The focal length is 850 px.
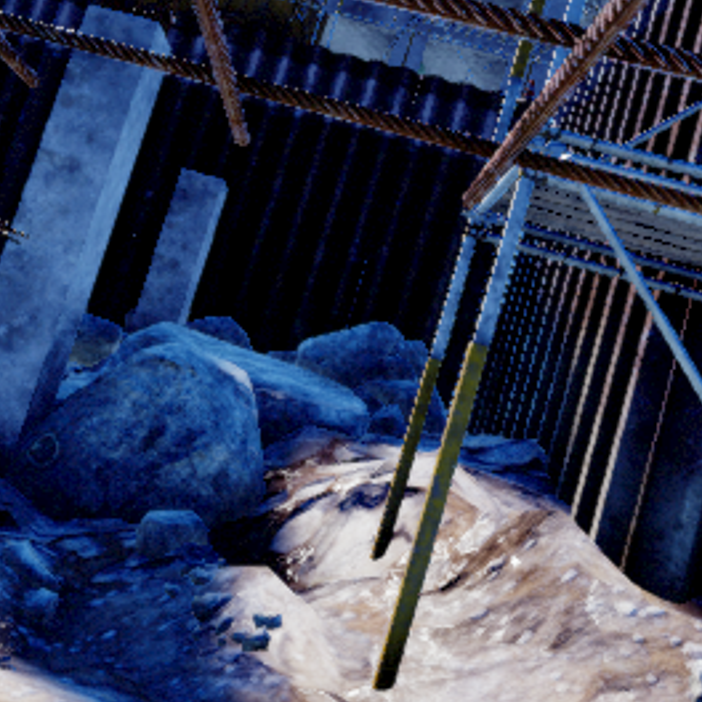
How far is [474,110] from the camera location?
46.8ft

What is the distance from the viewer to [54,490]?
6.21 m

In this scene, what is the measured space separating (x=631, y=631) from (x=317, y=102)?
354 cm

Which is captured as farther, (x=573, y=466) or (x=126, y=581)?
(x=573, y=466)

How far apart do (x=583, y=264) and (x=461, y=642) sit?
8.32 feet

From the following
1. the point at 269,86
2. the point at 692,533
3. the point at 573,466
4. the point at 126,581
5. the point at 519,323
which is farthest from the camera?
the point at 519,323

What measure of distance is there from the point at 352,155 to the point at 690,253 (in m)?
9.18

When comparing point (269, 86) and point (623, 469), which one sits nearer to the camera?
point (269, 86)

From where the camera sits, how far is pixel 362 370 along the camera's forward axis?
33.2 feet

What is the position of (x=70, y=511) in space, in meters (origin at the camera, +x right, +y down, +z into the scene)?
(-2.11, 1.18, 6.18)

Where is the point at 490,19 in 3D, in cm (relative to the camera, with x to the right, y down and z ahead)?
(16, -39, 101)

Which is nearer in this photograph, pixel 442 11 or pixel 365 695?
pixel 442 11

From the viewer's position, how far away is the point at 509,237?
13.8 feet

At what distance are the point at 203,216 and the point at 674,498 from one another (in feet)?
24.0

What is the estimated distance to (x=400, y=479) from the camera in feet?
18.4

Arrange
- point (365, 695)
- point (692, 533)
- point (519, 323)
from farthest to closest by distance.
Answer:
point (519, 323) → point (692, 533) → point (365, 695)

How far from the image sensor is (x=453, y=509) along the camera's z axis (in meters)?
5.75

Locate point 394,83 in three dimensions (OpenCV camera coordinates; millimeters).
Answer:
(639, -4504, 14147)

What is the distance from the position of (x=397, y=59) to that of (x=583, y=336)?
24815mm

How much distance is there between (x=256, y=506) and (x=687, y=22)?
5.31m

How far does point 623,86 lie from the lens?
8.90m

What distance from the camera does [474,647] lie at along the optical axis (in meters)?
4.44

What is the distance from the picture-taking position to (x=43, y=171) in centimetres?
631
